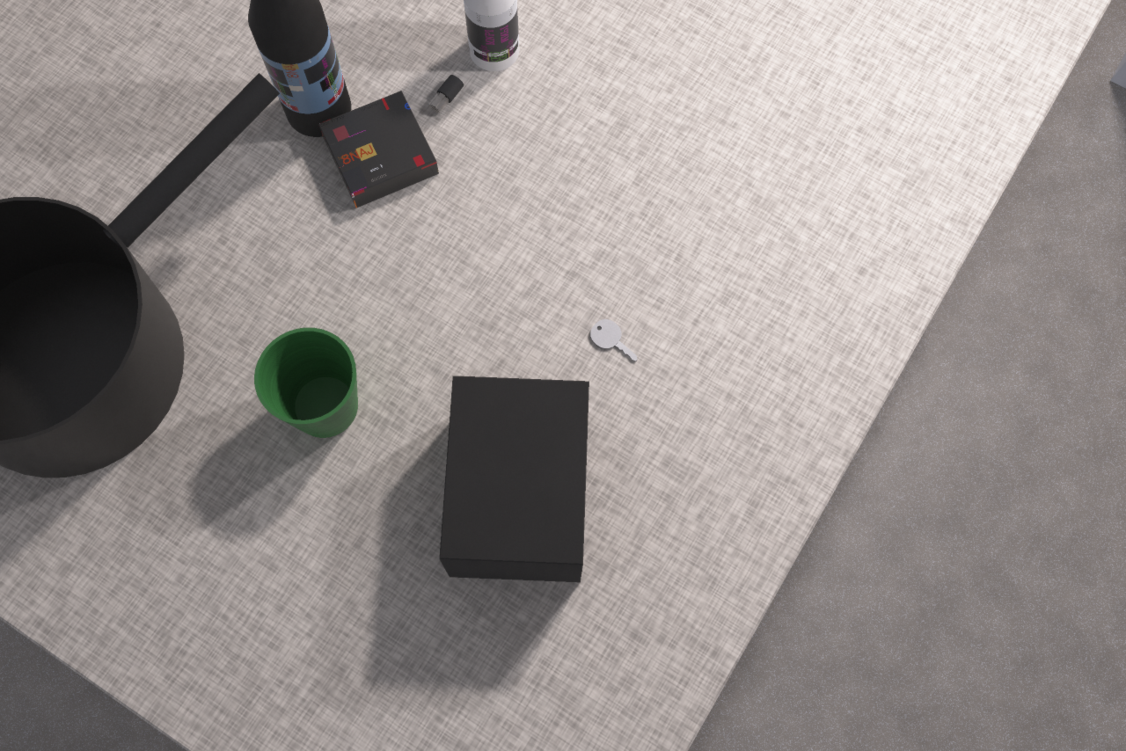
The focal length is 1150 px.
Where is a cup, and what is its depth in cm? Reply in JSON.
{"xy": [309, 382], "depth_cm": 96.8}
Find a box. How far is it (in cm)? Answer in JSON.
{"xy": [379, 149], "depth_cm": 101.3}
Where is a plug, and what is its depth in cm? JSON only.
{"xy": [446, 93], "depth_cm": 104.6}
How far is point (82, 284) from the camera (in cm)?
99.4
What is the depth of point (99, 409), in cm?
85.8
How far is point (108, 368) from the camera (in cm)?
97.0
